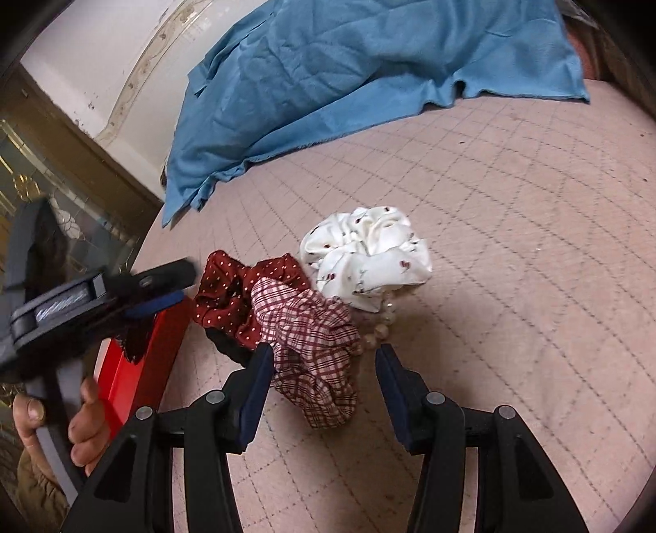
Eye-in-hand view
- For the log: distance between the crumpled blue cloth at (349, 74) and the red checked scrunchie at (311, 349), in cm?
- 39.4 cm.
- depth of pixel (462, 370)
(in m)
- 0.115 m.
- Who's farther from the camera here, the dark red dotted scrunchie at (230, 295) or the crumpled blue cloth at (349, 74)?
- The crumpled blue cloth.
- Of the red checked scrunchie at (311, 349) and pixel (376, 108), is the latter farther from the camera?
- Yes.
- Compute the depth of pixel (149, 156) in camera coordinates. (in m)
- 0.929 m.
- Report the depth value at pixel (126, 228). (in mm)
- 940 mm.
